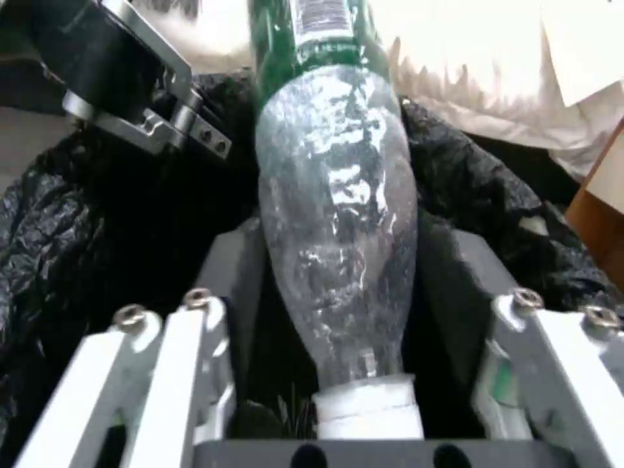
Tell me the distance from the viewpoint to the surface at (596,195).
87.9 cm
Is the surface at (37,187) at less than 8 cm from the camera? Yes or no?
No
The surface at (603,168) from the surface at (37,187), distance?
117.9 cm
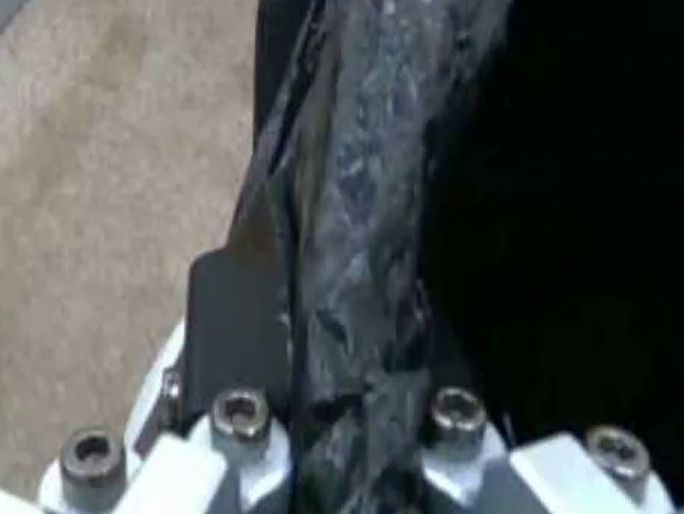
Tell me the distance from the viewpoint to the surface at (6,292).
53.1 cm
Is the surface at (159,159) at less than 50 cm from the camera? Yes or no?
No
The surface at (44,374) from the surface at (136,331), distance?
7.3 cm
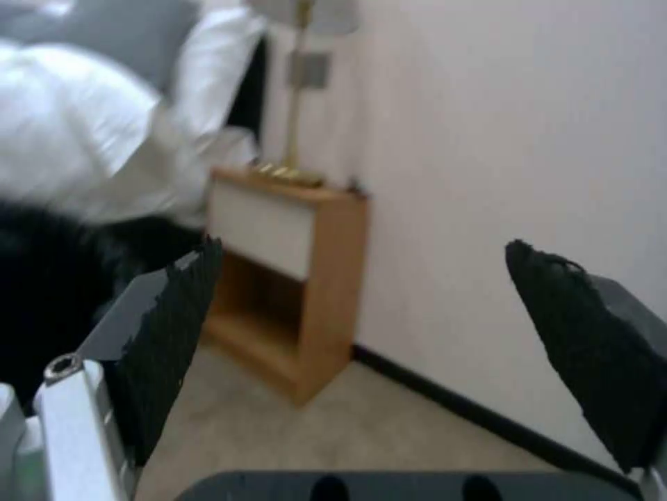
Tell me the distance from the viewpoint to the surface at (319,74).
118.5 cm
Is the surface at (319,316) at less than 70 cm from the camera? Yes or no?
No
The surface at (319,316) from the surface at (578,335), distance?
85.8 cm
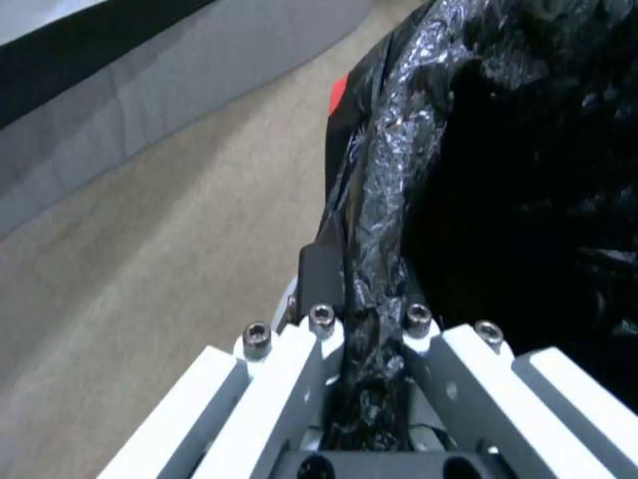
Tell me the distance from the viewpoint to the surface at (215,293).
49.9 cm
Is the surface at (417,118) at less than 8.5 cm from the camera? Yes or no?
No
The surface at (173,313) from the surface at (180,330), distance?
2.3 cm
